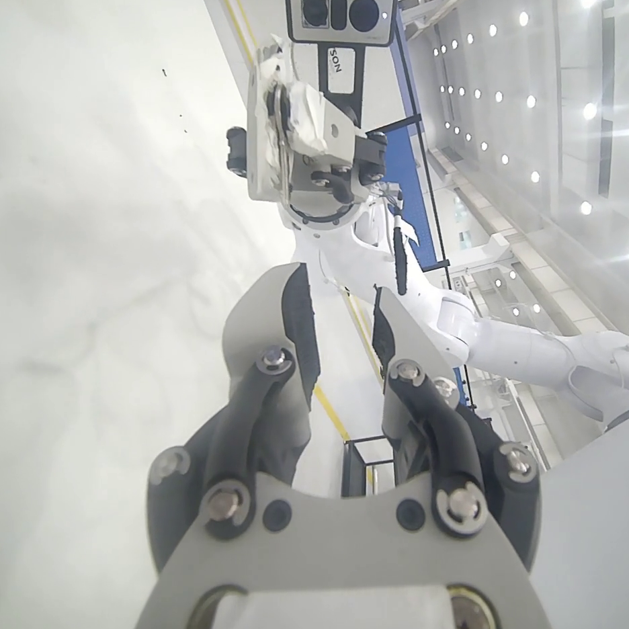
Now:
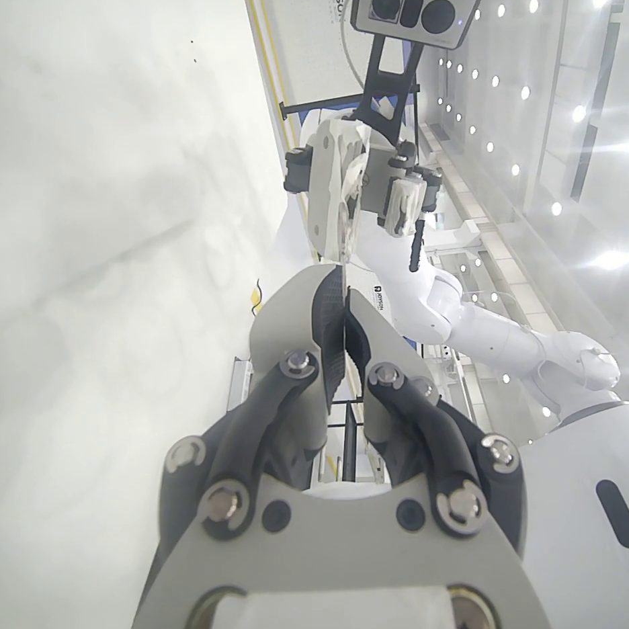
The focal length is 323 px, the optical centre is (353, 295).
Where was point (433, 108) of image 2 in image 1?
[442, 133]
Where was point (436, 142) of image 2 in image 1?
[450, 164]
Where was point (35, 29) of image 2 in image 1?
[31, 129]
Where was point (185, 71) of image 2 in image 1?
[176, 142]
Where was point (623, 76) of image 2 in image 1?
[627, 67]
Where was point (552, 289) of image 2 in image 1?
[598, 292]
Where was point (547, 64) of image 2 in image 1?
[547, 71]
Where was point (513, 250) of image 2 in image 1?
[547, 257]
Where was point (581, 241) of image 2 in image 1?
[619, 237]
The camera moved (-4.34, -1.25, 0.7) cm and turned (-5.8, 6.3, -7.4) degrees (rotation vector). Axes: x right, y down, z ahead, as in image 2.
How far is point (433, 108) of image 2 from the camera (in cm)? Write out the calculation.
Match in image 1: (442, 133)
Lens distortion: small
With the camera's turn undone = (442, 133) rotated by (5.8, -6.3, 7.4) degrees = (431, 106)
Shift in x = 431 - 433 = -2 px, too small to triangulate
Depth by eye ≈ 670.8 cm
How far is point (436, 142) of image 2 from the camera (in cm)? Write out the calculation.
Match in image 1: (450, 164)
Lens distortion: small
With the camera's turn undone = (450, 164) rotated by (5.8, -6.3, 7.4) degrees = (434, 141)
Shift in x = 434 - 436 = -2 px, too small to triangulate
Depth by eye ≈ 689.8 cm
